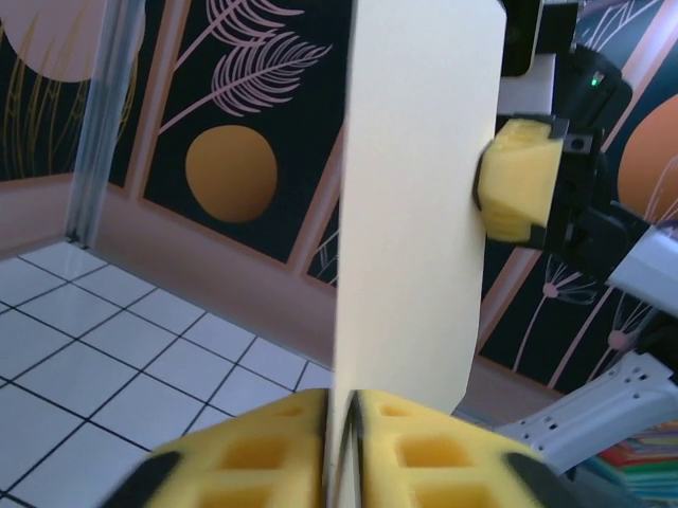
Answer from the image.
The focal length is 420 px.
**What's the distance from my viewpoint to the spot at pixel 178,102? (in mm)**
743mm

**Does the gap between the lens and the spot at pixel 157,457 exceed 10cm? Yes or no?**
No

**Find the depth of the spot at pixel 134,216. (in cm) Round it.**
82cm

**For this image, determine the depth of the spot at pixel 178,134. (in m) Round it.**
0.76m

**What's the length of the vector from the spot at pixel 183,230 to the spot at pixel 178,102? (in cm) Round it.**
23cm

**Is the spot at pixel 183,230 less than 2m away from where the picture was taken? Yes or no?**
Yes

